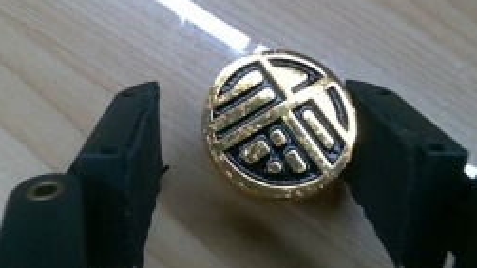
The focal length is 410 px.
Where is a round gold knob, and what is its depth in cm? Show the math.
Pixel: (280, 116)
Opposite edges: (204, 125), (356, 125)
Span in the image = 356 - 204 = 152 px
Real span ≈ 2.9 cm
Distance = focal length · real span / span in the image = 410 · 2.9 / 152 = 7.8 cm
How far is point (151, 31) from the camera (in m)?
0.128
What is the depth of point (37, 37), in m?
0.127
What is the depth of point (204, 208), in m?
0.108
